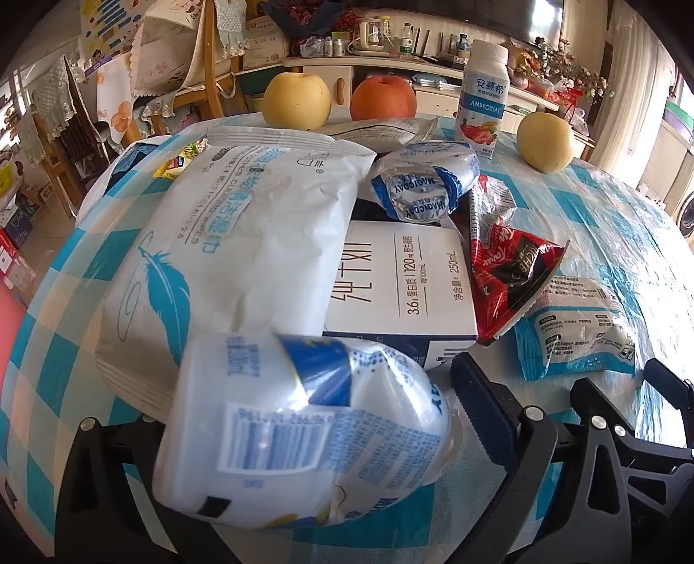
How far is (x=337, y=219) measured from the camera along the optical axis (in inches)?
3.60

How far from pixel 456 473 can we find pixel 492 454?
29 millimetres

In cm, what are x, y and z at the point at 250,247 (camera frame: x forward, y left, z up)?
(8.0, 2.9, 1.2)

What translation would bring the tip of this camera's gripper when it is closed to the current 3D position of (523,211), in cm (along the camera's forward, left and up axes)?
(5.6, -15.7, 9.8)

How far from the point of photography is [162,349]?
69 millimetres

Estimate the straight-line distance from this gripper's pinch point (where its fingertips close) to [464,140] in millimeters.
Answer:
255

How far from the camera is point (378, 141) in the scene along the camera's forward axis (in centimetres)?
17.4

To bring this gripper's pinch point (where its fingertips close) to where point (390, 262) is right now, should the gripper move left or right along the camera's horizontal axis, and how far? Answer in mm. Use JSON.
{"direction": "right", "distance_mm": 20}

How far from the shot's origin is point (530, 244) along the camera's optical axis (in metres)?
0.104

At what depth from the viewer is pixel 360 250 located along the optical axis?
0.111 metres

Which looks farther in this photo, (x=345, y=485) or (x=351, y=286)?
(x=351, y=286)

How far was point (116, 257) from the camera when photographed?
16.0 cm

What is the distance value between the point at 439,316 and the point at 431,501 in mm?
79

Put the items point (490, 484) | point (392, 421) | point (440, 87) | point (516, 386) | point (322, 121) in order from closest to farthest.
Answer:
point (392, 421), point (490, 484), point (516, 386), point (322, 121), point (440, 87)

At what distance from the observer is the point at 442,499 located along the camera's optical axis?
77 mm

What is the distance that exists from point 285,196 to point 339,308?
0.150ft

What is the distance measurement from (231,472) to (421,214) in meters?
0.109

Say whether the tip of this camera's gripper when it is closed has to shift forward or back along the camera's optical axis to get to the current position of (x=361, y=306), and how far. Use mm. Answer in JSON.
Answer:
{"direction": "back", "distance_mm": 31}

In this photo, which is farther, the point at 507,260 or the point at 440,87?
the point at 440,87

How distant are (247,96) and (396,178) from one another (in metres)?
1.591

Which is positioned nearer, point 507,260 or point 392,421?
point 392,421

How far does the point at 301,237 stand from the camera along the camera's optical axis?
82 millimetres

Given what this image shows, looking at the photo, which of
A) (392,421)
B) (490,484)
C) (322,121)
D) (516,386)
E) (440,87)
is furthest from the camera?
(440,87)

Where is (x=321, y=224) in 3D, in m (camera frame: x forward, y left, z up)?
(0.086, 0.007, 0.020)

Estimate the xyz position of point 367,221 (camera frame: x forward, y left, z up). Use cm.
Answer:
(11.9, -1.1, 2.9)

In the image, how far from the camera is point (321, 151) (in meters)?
0.106

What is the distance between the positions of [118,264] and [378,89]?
293mm
